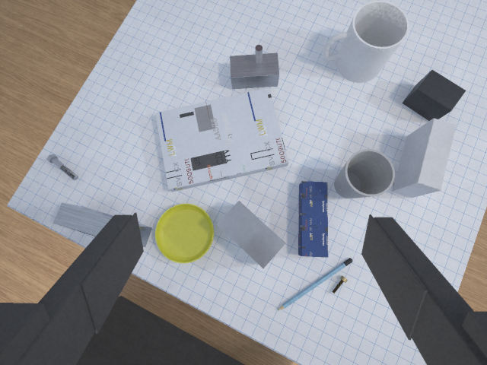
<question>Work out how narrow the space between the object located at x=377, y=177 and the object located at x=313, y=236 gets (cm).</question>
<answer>1.6</answer>
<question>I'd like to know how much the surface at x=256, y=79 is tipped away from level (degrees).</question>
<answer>88</answer>
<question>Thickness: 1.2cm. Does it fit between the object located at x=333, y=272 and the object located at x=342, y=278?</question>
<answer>No.</answer>
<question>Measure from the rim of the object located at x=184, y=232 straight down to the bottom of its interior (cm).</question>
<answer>1.5</answer>
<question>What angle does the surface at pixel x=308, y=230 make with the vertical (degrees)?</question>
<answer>90</answer>
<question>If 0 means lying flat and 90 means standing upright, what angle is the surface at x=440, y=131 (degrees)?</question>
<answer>0</answer>
